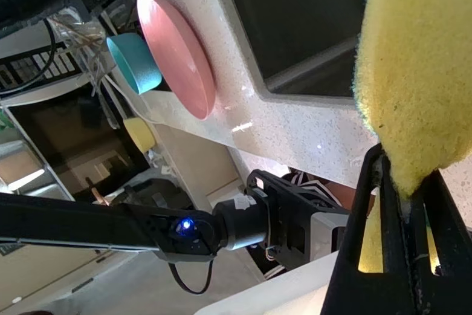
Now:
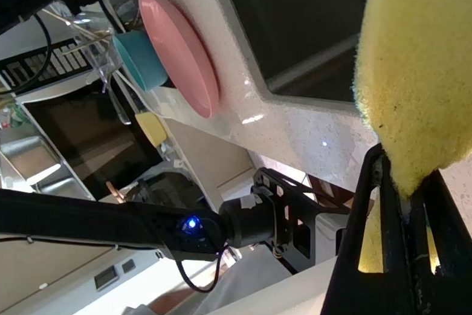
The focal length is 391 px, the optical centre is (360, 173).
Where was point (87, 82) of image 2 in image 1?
[77, 85]
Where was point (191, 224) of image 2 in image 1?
[186, 225]
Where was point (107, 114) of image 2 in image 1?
[91, 121]
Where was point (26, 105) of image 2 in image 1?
[10, 109]
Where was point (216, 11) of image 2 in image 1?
[217, 10]
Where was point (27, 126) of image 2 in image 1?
[10, 130]
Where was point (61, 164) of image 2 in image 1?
[45, 169]
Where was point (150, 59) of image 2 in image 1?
[145, 61]
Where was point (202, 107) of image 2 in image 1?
[197, 109]
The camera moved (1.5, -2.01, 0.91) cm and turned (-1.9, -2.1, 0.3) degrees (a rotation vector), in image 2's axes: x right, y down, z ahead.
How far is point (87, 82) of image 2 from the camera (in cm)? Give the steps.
In image 1: (77, 85)
Lens distortion: small
With the camera's turn undone = (77, 85) rotated by (1.9, 2.1, -0.3) degrees = (96, 75)
Disparity in x = 96 − 87 = 9 px, too small to triangulate
Depth ≈ 127.2 cm
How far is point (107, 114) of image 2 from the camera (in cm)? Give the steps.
In image 1: (91, 121)
Lens distortion: small
With the camera's turn undone = (91, 121) rotated by (1.9, 2.1, -0.3) degrees = (110, 111)
Disparity in x = 110 − 107 = 3 px, too small to triangulate
Depth ≈ 138.7 cm
